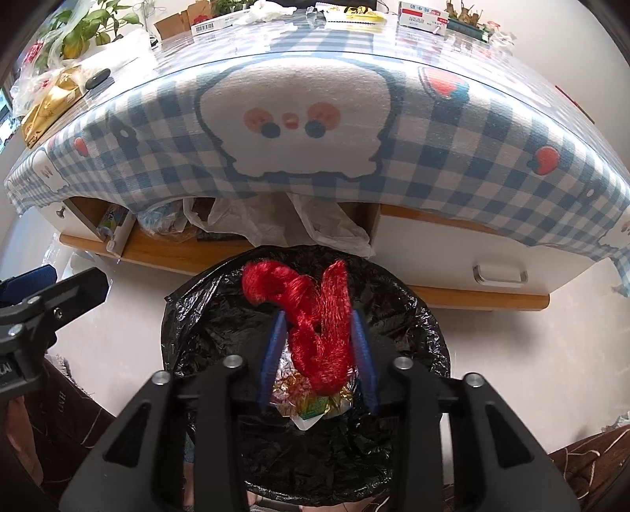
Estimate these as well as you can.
Comparing how far the spot at 159,274 and the spot at 361,181 are from the camera, the nearer is the spot at 361,181.
From the viewpoint of this photo, the spot at 297,58 is 85 millimetres away.
The spot at 229,335 appears at a camera distance of 291 millimetres.
Looking through the camera, the spot at 241,220 is about 318 millimetres away.
The camera sees the spot at 398,236 at a depth of 246 millimetres.
As the crow flies, the spot at 398,236 to the spot at 361,181 is 122 millimetres.
The z-distance from the camera to the spot at 353,192 is 154 millimetres.
The spot at 229,335 and the spot at 159,274 are 400 millimetres apart.
